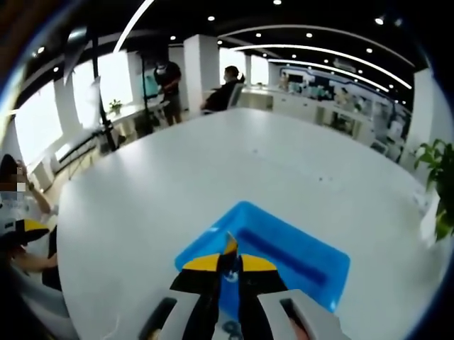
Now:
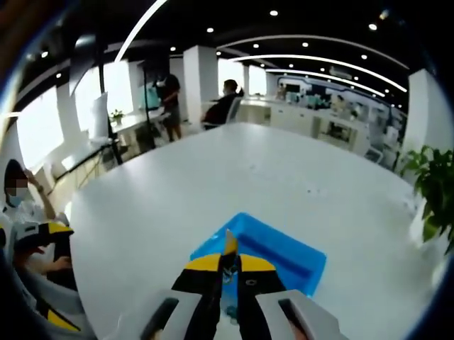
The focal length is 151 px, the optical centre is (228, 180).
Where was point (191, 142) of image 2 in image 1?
[190, 127]
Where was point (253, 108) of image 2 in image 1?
[255, 97]
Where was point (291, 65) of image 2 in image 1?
[294, 56]
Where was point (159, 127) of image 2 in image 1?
[158, 115]
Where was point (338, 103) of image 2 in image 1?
[342, 95]
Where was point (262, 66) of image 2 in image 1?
[265, 56]
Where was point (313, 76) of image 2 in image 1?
[316, 68]
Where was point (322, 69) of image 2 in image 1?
[326, 61]
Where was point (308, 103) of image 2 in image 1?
[311, 95]
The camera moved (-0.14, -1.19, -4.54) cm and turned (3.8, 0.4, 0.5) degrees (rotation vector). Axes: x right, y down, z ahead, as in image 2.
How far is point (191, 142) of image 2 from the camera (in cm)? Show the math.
In image 1: (190, 127)
Lens distortion: small
Corrected for the turn = (190, 127) rotated by (-3.8, -0.4, -0.5) degrees = (189, 138)
Disparity in y = 138 − 142 = -4 px, too small to triangulate
Estimated depth ≈ 71.2 cm
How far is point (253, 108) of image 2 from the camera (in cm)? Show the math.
In image 1: (255, 97)
Lens distortion: too large to triangulate
Estimated depth ≈ 317.7 cm
